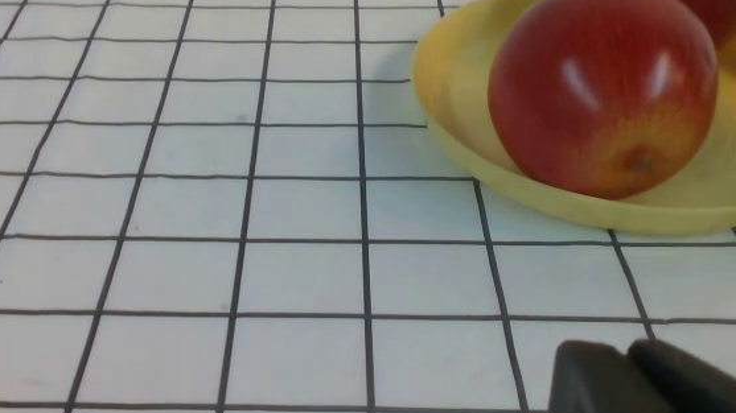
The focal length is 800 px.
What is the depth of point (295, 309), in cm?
28.4
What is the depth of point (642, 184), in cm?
29.8
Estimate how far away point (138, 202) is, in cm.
33.0
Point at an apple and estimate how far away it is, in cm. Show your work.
Pixel: (601, 95)
Edge pixels: (493, 60), (712, 111)
Size in pixels = √((712 − 493)² + (111 − 60)²) = 225 px
Physical size ≈ 8.0 cm
Distance = focal length × physical size ÷ size in pixels = 800 × 8.0 ÷ 225 = 28.4 cm
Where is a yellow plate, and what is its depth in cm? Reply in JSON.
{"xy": [452, 57], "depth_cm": 39.7}
